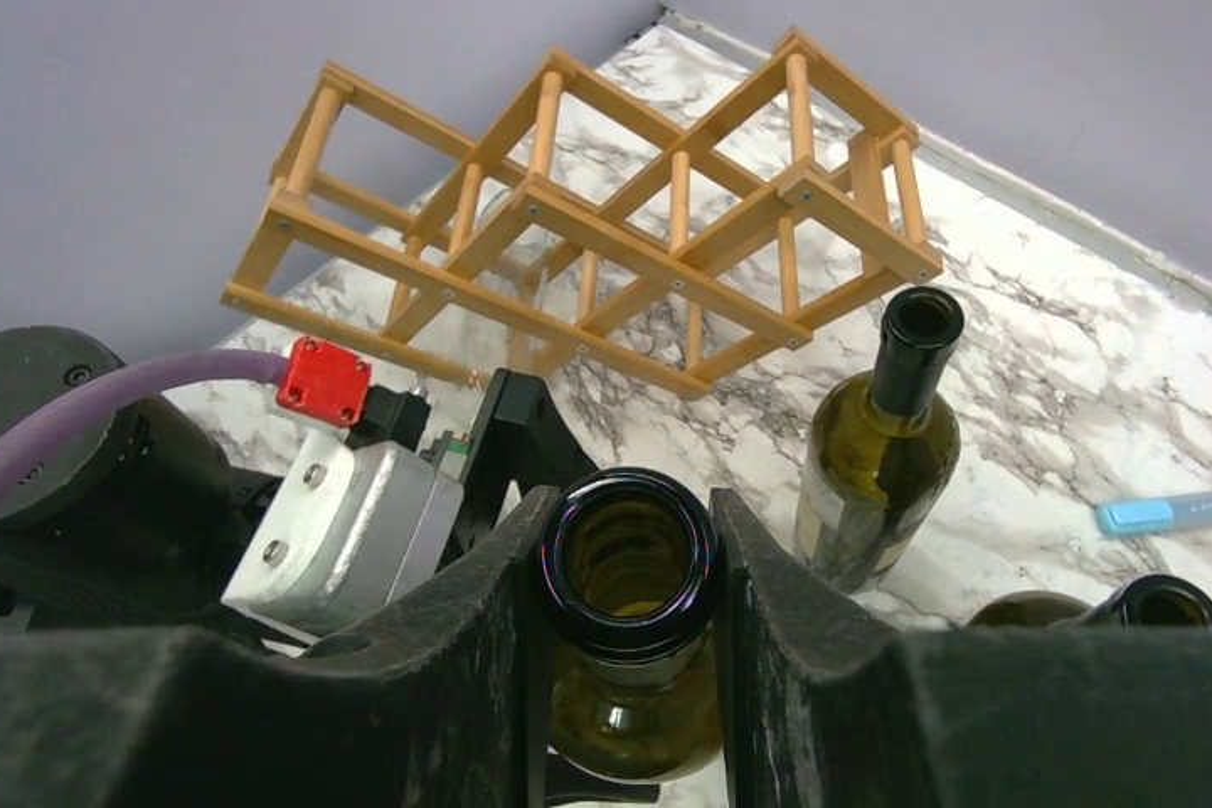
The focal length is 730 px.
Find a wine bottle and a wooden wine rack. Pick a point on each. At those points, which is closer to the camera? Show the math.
Wine bottle: pixel (1160, 601), depth ~ 22.4 cm
Wooden wine rack: pixel (834, 197), depth ~ 39.7 cm
Compare the depths: 22.4 < 39.7
Closer: wine bottle
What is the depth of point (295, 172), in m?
0.440
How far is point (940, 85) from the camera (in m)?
0.680
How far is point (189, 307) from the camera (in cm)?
69.1
